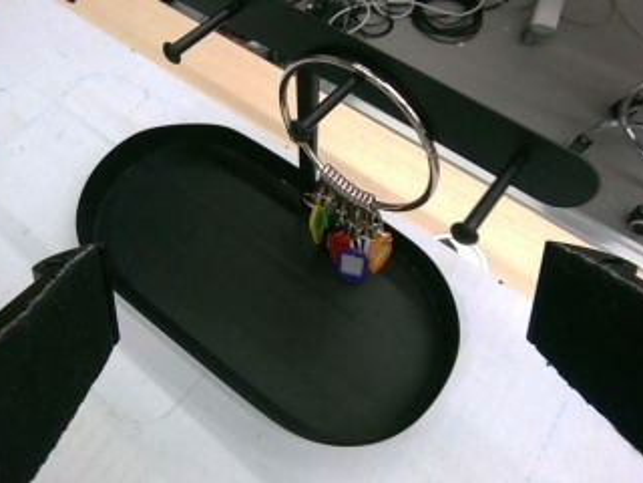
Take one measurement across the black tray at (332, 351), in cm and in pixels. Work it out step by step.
Physical span ≈ 30.1 cm
Opposite edges: (99, 168), (436, 393)
Apparent span = √((436 − 99)² + (393 − 168)²) = 405 px
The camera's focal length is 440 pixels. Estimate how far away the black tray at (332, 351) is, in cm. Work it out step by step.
Distance = focal length × physical span / apparent span = 440 × 30.1 / 405 = 32.7 cm
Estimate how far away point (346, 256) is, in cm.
30.1
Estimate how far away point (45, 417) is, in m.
0.066
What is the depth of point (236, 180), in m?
0.368
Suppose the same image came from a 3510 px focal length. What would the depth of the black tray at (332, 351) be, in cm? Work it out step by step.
Distance = focal length × physical span / apparent span = 3510 × 30.1 / 405 = 260.9 cm
